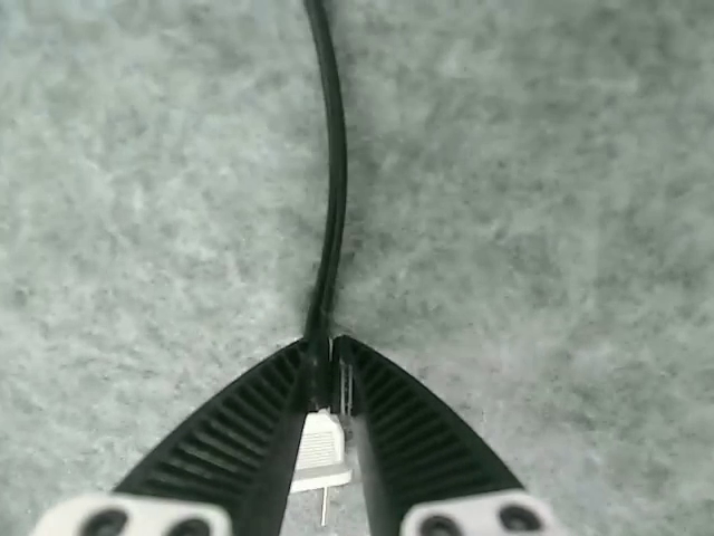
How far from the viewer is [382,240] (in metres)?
0.118

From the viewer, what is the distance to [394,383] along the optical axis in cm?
10.8

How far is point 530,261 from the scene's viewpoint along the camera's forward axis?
117 millimetres

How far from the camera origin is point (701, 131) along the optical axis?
0.103 metres

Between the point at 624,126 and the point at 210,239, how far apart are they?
9.4cm

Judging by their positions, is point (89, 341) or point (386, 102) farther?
point (89, 341)

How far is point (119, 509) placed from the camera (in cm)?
7.2

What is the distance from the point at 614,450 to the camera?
0.445 ft

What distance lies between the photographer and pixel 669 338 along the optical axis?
4.78 inches

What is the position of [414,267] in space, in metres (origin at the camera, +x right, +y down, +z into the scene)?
(0.015, 0.001, 0.120)

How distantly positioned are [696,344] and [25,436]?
0.601 ft

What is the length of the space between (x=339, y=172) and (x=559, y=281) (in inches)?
2.24

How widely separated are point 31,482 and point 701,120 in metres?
0.203

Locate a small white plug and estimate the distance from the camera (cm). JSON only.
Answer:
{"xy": [319, 444], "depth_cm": 13.3}

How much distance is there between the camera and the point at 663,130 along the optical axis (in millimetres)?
103

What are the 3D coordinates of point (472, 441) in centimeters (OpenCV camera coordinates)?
(2.2, 3.2, 9.1)

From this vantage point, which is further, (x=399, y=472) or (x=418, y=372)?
(x=418, y=372)

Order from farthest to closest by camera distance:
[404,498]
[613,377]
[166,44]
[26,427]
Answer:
[26,427] → [613,377] → [166,44] → [404,498]
